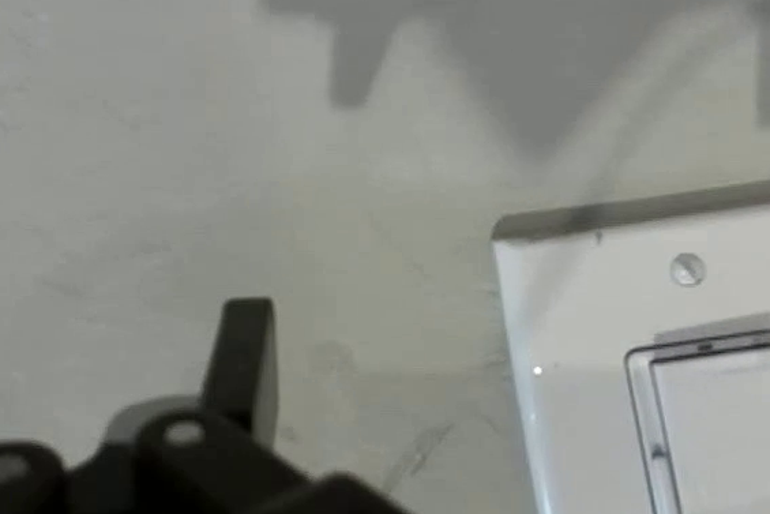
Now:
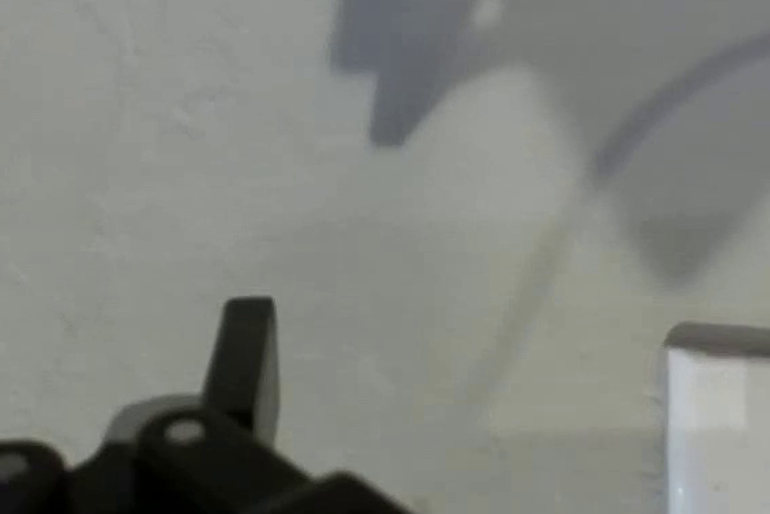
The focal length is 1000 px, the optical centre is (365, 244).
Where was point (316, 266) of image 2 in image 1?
[150, 230]
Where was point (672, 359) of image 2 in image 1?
[498, 251]
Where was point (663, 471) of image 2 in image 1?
[507, 359]
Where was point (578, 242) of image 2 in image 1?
[395, 159]
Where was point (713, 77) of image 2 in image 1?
out of view
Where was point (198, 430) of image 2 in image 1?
on the gripper
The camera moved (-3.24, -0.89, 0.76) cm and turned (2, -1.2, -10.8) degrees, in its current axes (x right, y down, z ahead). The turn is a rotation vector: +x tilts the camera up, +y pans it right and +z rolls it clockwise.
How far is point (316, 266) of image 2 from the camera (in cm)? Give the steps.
In image 1: (150, 230)
Lens distortion: small
Without the rotation = (150, 230) rotated by (-2, 1.2, 10.8) degrees = (175, 227)
Parallax in x = 175 − 316 = -141 px
Pixels from centre = 175 − 365 = -190 px
Depth = (focal length × move right − pixels from centre × move ahead) / parallax = (1000 × (-3.24) − (-190) × 0.76) / (-141) = (-3240 − (-144.4)) / (-141) = -3095.6 / (-141) = 22.0 cm
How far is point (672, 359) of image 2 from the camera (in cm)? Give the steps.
In image 1: (498, 251)
Lens distortion: small
Without the rotation = (498, 251) rotated by (-2, 1.2, 10.8) degrees = (512, 313)
Parallax in x = 512 − 672 = -160 px
Pixels from centre = 512 − 365 = 147 px
Depth = (focal length × move right − pixels from centre × move ahead) / parallax = (1000 × (-3.24) − 147 × 0.76) / (-160) = (-3240 − 111.72) / (-160) = -3351.72 / (-160) = 20.9 cm
